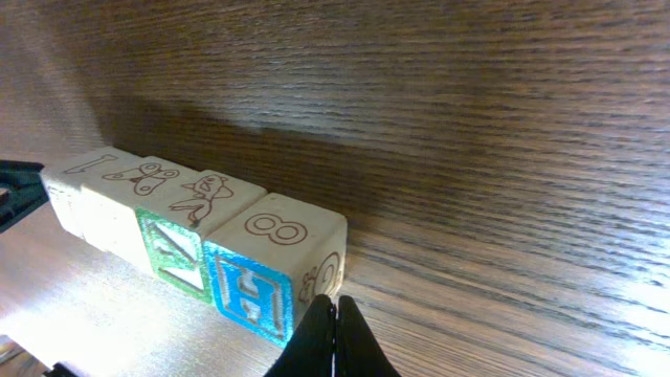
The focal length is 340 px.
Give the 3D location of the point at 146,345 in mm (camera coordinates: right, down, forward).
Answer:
(-141, 120, 255)

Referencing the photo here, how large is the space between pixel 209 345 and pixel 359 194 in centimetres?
15.5

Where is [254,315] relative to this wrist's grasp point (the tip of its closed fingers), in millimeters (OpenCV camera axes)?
(-22, 2, 1)

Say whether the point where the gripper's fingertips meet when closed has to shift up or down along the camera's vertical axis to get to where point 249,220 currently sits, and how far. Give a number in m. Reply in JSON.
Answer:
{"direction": "up", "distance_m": 0.025}

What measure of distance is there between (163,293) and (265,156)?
0.137 metres

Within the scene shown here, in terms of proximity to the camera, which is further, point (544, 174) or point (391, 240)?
point (391, 240)

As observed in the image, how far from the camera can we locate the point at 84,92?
152 mm

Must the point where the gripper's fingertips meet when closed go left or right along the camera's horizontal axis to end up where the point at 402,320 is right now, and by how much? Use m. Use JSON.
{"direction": "right", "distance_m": 0.024}

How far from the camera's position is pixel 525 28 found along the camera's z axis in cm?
6.5

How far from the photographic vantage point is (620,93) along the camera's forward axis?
6.3 cm

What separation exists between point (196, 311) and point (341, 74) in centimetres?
16.0

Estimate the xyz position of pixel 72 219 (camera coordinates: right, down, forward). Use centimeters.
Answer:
(-10.3, 1.3, 13.4)

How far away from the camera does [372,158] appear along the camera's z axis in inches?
3.69

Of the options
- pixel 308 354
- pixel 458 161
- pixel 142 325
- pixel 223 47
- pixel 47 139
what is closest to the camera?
pixel 308 354

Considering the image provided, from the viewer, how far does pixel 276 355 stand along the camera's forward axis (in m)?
0.164

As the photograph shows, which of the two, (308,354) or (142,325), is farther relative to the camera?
(142,325)

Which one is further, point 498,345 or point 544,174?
point 498,345

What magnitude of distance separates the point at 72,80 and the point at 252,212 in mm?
119

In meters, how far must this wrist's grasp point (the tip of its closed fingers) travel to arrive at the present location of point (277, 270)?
0.023

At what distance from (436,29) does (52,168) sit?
14.7cm

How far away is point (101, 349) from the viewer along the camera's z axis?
32.7 cm

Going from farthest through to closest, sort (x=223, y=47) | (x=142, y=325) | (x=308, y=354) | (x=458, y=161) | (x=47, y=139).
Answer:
(x=142, y=325)
(x=47, y=139)
(x=223, y=47)
(x=458, y=161)
(x=308, y=354)

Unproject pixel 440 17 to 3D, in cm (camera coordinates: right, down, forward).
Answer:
(2.3, -3.6, 7.2)

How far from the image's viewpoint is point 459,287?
0.318 feet

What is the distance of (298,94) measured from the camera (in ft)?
0.318

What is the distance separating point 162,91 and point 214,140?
0.028 metres

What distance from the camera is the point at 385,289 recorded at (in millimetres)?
111
